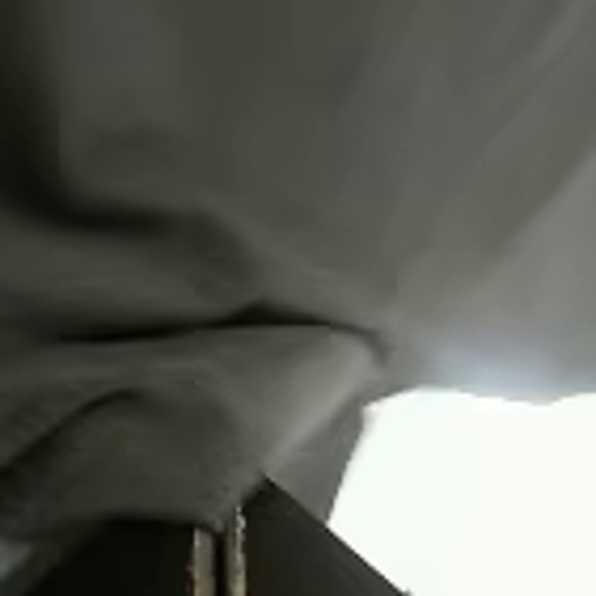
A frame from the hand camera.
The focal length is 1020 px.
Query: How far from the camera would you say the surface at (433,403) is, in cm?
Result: 35.7 cm.
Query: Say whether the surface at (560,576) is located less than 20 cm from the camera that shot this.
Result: Nope.
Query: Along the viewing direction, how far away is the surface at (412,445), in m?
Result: 0.357 m.
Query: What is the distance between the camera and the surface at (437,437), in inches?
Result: 14.5 in.
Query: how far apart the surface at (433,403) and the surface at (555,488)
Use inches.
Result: 5.4 in.
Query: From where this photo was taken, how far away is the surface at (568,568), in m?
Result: 0.510 m.
